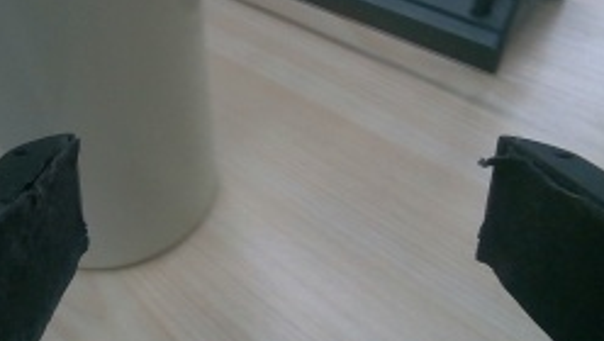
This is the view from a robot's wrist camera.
[request] How much depth separates the point at (98, 200) from the point at (398, 135)?
[reply] 3.0 in
[request] How much is the distance from the point at (583, 256) to the point at (74, 93)?
[reply] 4.3 in
[request] The point at (198, 40) or the point at (74, 93), farther from camera?
[reply] the point at (198, 40)
[request] Where along the depth axis is the point at (225, 300), counting from the camera?
[reply] 6.8 in
[request] I want to know how far the point at (583, 256) is from the camera.
[reply] 3.2 in
[request] How much distance separates the camera from the point at (295, 45)?
[reply] 10.7 in
